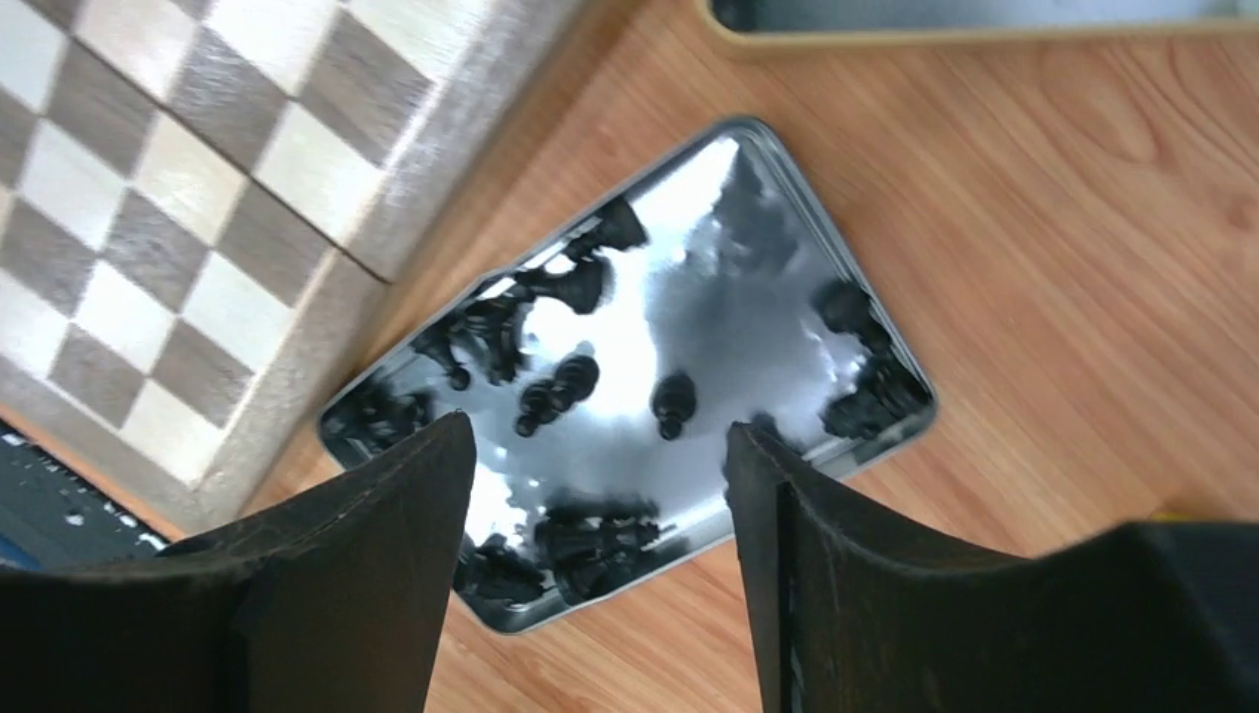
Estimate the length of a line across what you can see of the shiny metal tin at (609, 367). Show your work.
Real size ≈ 12.7 cm
Edges: (534, 249), (720, 541)
Size in pixels = sqrt((720 - 534)^2 + (541 - 249)^2) = 346 px
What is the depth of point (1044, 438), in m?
0.21
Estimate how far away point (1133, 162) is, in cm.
17.7
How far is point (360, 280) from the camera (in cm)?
19.6
